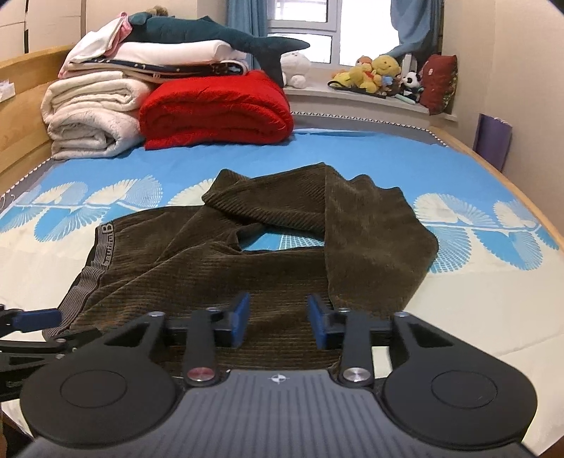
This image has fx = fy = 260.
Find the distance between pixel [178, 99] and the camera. Roughly 0.781 meters.
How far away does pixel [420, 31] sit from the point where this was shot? Roughly 1.207 meters.
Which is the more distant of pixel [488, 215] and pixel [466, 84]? Pixel [466, 84].
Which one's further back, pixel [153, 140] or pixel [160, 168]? Pixel [153, 140].
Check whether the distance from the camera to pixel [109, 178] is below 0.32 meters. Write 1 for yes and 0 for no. 0
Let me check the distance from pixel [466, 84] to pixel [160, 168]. Roughly 1.591 meters.
